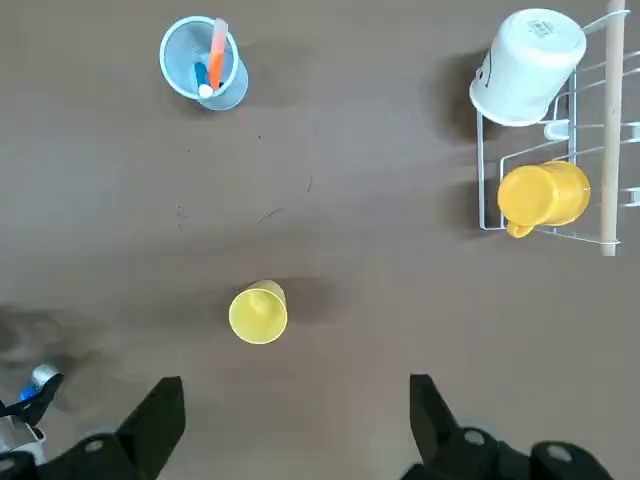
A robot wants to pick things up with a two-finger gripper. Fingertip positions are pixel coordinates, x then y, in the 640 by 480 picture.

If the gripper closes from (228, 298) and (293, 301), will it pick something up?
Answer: Yes

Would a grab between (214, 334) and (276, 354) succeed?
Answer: No

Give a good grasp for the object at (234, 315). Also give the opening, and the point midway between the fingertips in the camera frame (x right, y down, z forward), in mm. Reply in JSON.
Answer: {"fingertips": [[237, 288], [293, 313]], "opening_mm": 90, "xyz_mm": [-82, 86, 569]}

